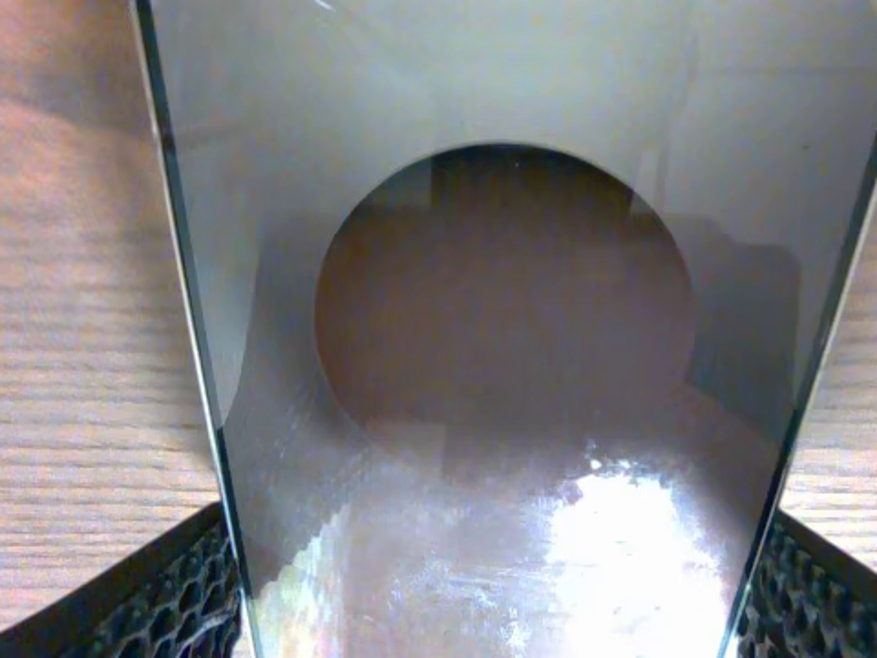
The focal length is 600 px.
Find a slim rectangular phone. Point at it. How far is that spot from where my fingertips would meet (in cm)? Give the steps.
Where the fingertips would meet: pixel (488, 539), depth ~ 9.5 cm
Slim rectangular phone: pixel (519, 200), depth ~ 7.2 cm
Forward = object depth - fingertip depth = 7.2 - 9.5 = -2.3 cm
Right of the fingertips ~ 0.4 cm
Down from the fingertips ~ -4.9 cm
Distance = sqrt(forward**2 + right**2 + down**2) = sqrt((-2.3)**2 + 0.4**2 + (-4.9)**2) = 5.4 cm
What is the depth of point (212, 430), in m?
0.083
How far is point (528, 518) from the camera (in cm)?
8.7
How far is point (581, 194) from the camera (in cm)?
7.1
